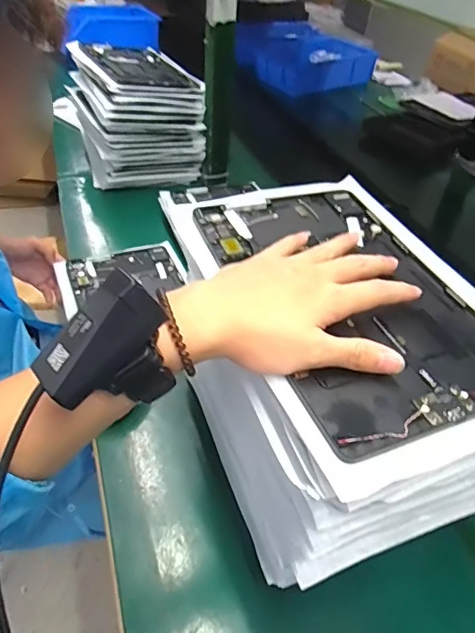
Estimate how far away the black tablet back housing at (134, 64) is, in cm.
97.9
